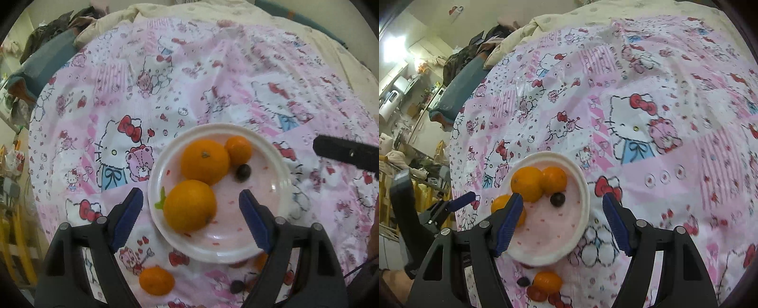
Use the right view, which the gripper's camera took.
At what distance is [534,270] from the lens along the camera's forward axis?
0.195m

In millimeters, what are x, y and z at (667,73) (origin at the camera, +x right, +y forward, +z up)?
(207, 196, 165)

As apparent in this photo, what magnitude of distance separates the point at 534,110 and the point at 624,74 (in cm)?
22.6

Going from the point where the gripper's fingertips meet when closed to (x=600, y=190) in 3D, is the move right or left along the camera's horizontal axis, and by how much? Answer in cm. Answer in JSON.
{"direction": "right", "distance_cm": 5.2}

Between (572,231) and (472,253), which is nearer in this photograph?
(472,253)

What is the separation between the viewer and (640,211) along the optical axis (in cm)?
15.9

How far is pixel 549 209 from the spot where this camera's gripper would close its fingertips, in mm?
122

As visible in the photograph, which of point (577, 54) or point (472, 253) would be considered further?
point (577, 54)

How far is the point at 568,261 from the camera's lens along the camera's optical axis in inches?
6.92

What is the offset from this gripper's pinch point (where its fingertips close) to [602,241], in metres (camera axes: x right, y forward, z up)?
(0.053, 0.041, -0.077)

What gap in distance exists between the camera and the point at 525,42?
0.525 meters

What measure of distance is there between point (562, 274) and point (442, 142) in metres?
2.278

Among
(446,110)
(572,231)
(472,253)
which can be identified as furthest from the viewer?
(446,110)

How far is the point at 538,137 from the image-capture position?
0.290 meters

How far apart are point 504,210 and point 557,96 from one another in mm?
293

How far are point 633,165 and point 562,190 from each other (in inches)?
4.50

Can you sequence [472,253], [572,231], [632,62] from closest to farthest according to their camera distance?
[472,253]
[572,231]
[632,62]

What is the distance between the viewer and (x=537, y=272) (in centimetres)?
19.1

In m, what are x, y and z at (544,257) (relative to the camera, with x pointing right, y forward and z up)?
(-0.026, 0.181, -0.149)

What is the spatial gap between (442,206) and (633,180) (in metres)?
0.295

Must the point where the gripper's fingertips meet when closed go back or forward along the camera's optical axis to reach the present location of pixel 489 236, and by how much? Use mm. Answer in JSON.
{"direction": "back", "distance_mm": 61}

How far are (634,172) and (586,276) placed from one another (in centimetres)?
16.4

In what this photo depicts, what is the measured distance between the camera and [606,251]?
0.525 feet

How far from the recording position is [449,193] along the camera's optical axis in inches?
44.78

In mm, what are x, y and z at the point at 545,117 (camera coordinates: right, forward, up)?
(-37, 302, 85)

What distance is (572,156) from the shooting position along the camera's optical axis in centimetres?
24.8

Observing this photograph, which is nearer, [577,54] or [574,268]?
[574,268]
